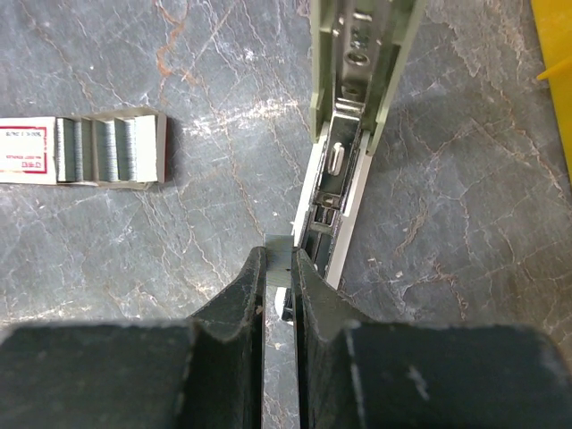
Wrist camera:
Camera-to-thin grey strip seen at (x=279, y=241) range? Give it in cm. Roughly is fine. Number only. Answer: 15
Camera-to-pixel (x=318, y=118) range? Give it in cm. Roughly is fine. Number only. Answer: 14
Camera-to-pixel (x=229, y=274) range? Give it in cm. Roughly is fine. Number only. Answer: 20
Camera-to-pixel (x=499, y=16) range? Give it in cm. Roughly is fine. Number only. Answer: 17
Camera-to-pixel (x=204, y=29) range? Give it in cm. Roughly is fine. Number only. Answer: 19
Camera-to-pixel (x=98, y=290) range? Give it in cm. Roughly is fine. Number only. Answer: 21
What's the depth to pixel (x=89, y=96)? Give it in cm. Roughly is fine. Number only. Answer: 20
